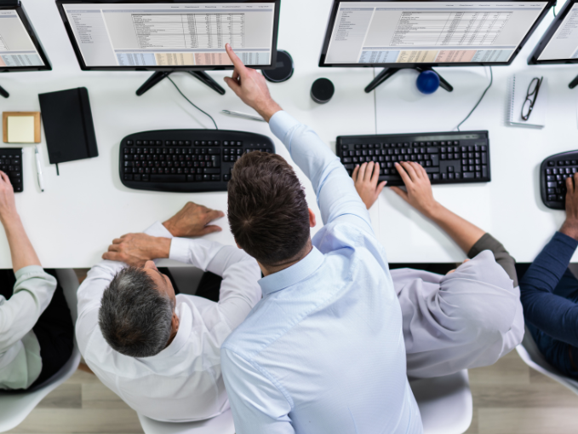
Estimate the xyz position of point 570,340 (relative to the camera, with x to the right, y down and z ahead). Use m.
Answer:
(0.87, 0.38, 1.62)

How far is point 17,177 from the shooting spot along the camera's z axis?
1.80 meters

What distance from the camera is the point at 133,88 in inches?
72.4

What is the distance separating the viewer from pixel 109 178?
5.93ft

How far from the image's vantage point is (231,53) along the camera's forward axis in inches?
63.7

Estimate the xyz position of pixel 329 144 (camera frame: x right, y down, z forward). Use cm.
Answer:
(13, -24, 179)

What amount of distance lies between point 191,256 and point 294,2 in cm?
91

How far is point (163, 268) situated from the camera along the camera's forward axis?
1986 mm

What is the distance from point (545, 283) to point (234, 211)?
3.55 feet

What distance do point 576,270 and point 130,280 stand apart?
5.27ft

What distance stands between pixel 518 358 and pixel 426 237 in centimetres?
95

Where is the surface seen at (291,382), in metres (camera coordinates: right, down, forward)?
(0.01, 0.37, 1.21)

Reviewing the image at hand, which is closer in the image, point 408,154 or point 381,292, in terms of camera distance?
point 381,292

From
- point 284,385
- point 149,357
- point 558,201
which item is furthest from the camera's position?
point 558,201

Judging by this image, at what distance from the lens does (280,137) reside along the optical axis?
5.26 ft

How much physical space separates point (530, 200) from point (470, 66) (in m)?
0.50

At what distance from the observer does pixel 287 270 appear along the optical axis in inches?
48.2

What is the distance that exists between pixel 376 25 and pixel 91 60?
87cm

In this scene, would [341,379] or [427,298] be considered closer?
[341,379]

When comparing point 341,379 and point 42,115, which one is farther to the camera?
point 42,115

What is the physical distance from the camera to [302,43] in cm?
183

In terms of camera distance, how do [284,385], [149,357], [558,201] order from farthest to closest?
1. [558,201]
2. [149,357]
3. [284,385]

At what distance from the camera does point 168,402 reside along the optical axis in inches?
60.2
